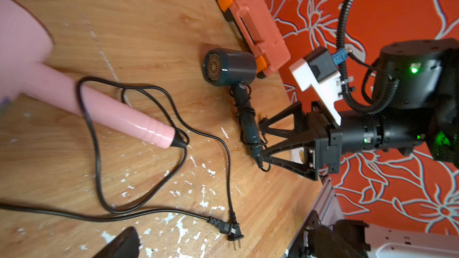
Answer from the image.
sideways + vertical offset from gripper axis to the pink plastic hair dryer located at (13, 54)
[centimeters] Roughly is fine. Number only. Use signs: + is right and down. [-18, -8]
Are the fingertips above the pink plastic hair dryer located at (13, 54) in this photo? no
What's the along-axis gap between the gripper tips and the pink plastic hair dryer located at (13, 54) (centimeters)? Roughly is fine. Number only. 10
